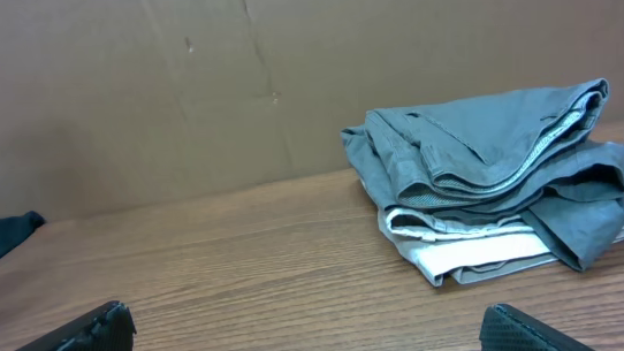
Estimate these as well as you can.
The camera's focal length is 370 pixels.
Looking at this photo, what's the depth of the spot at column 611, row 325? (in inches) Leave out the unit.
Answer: 10.8
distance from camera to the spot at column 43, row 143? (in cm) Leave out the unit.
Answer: 64.9
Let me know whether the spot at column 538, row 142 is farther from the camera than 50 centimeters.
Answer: no
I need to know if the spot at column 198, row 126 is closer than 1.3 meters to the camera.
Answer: yes
